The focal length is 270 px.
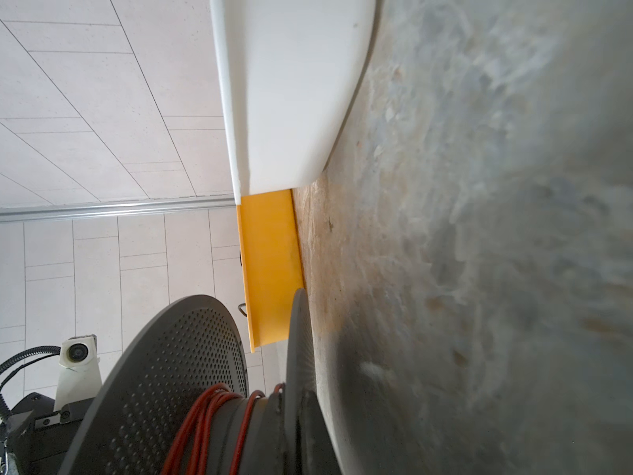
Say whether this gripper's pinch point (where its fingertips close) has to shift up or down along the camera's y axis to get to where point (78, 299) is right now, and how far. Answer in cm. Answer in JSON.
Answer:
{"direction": "down", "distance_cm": 10.6}

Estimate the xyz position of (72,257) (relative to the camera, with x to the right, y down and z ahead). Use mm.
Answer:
(-703, 51, 709)

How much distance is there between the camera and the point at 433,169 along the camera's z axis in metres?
0.093

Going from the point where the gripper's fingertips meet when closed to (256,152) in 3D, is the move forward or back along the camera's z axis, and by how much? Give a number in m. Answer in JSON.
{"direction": "forward", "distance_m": 0.050}

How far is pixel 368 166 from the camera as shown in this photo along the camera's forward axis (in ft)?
0.446

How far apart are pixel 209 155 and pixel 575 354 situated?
68.3 centimetres

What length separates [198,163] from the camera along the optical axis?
2.129 ft

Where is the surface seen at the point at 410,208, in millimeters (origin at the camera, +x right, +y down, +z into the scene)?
(35, -10, 105)

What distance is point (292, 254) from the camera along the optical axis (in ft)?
0.963

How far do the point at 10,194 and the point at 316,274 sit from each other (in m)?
0.855

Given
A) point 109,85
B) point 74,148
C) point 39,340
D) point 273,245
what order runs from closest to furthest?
1. point 273,245
2. point 109,85
3. point 74,148
4. point 39,340

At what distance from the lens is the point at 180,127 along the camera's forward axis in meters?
0.529

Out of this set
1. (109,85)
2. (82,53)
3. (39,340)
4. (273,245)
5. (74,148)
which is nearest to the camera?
(273,245)

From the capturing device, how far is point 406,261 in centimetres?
11.0

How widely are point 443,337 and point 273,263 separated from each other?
0.209 meters

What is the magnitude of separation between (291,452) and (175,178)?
74.9 centimetres

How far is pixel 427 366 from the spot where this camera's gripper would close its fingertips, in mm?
52

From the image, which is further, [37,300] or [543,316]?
[37,300]

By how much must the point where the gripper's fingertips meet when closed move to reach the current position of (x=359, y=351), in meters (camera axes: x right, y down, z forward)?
(0.035, 0.009, 0.072)

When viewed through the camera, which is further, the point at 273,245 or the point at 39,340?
the point at 39,340

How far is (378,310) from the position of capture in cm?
13.5

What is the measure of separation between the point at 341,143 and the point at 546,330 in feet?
0.429

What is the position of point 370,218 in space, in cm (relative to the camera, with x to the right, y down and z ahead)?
(2.6, -0.8, 13.6)

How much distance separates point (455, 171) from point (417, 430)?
0.096 m

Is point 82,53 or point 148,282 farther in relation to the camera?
point 148,282

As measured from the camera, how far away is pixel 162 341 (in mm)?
115

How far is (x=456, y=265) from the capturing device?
85 mm
